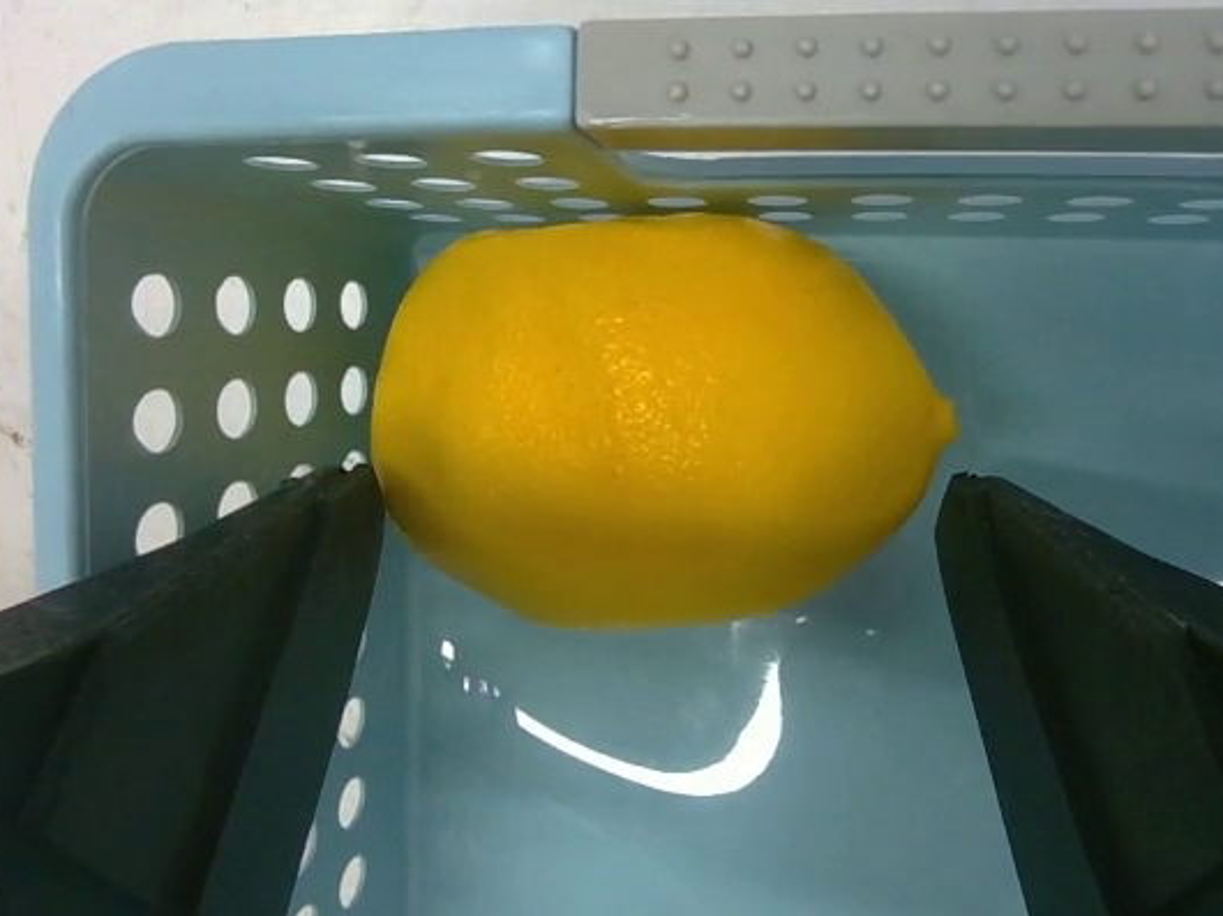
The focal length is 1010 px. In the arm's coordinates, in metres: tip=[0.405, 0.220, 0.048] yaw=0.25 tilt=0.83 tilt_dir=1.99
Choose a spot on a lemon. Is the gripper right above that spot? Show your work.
Lemon: pixel (668, 421)
Spot straight below the gripper: (657, 490)
Error right in the picture ≈ 0.006 m
Error up in the picture ≈ 0.013 m
Picture right, in the arm's axes = (cos(yaw), sin(yaw)) = (cos(0.25), sin(0.25)) = (0.969, 0.247)
Picture up, in the arm's axes = (-sin(yaw), cos(yaw)) = (-0.247, 0.969)
Move = error right × picture right + error up × picture up = 0.006 × (0.969, 0.247) + 0.013 × (-0.247, 0.969) = (0.003, 0.014) m
New position = tip + move = (0.405, 0.220) + (0.003, 0.014) = (0.408, 0.234) m
Distance to move = √(0.003² + 0.014²) = 0.014 m
Lined up (within 0.02 m)? 0.014 < 0.02, so yes
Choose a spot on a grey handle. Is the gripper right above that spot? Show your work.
Grey handle: pixel (1184, 79)
Spot straight below the gripper: (657, 490)
Error right in the picture ≈ 0.060 m
Error up in the picture ≈ 0.049 m
Picture right, in the arm's axes = (cos(yaw), sin(yaw)) = (cos(0.25), sin(0.25)) = (0.969, 0.247)
Picture up, in the arm's axes = (-sin(yaw), cos(yaw)) = (-0.247, 0.969)
Move = error right × picture right + error up × picture up = 0.060 × (0.969, 0.247) + 0.049 × (-0.247, 0.969) = (0.046, 0.062) m
New position = tip + move = (0.405, 0.220) + (0.046, 0.062) = (0.451, 0.282) m
Distance to move = √(0.046² + 0.062²) = 0.077 m
Lined up (within 0.02 m)? 0.077 ≥ 0.02, so no
